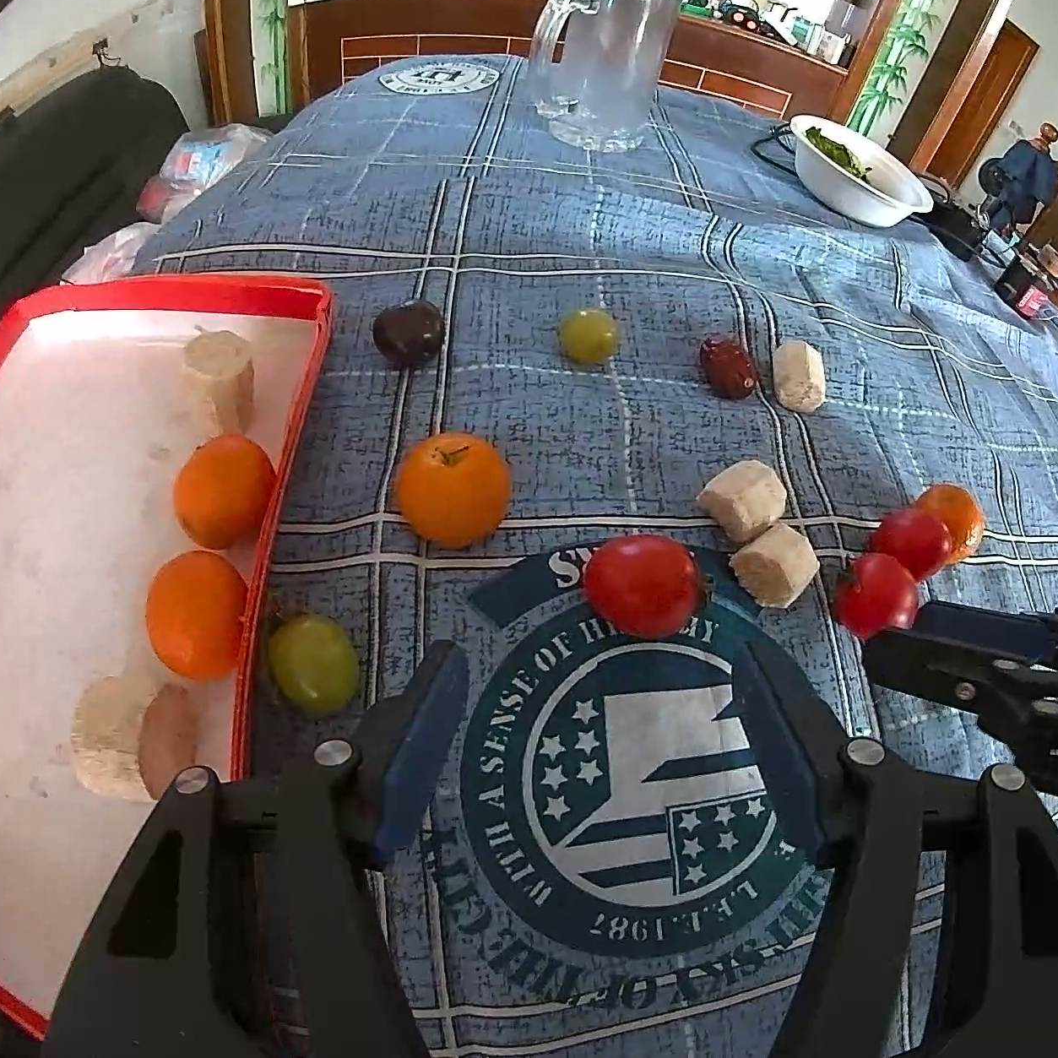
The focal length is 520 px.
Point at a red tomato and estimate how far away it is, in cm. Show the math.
Pixel: (641, 583)
Edge pixels: (604, 543), (685, 625)
Span in pixels = sqrt((685 - 604)^2 + (625 - 543)^2) = 115 px
Actual span: about 3.4 cm
Distance from the camera = focal length * actual span / span in pixels = 520 * 3.4 / 115 = 15.4 cm
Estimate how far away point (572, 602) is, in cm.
16.3
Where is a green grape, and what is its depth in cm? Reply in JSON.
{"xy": [312, 663], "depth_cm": 11.9}
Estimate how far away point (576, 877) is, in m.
0.121
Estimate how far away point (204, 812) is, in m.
0.052
